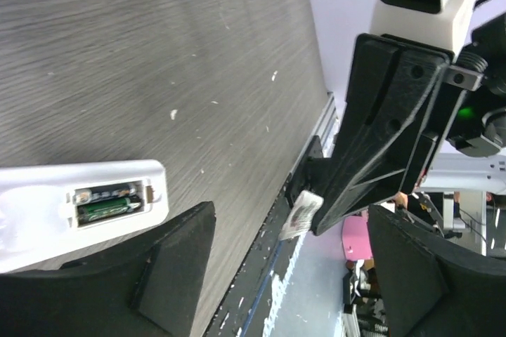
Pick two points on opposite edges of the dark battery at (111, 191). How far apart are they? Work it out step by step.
True size ≈ 3.9 cm
Endpoints: (73, 198), (136, 187)
Size in the image = sqrt((136 - 73)^2 + (198 - 187)^2) = 64 px
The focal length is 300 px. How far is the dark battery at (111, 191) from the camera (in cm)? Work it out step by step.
Distance = focal length * true size / size in the image = 300 * 3.9 / 64 = 18.3 cm
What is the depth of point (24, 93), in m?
0.162
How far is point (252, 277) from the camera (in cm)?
38.4
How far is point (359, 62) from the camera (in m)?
0.186
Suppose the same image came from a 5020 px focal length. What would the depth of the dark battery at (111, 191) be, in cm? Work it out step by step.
Distance = focal length * true size / size in the image = 5020 * 3.9 / 64 = 305.9 cm
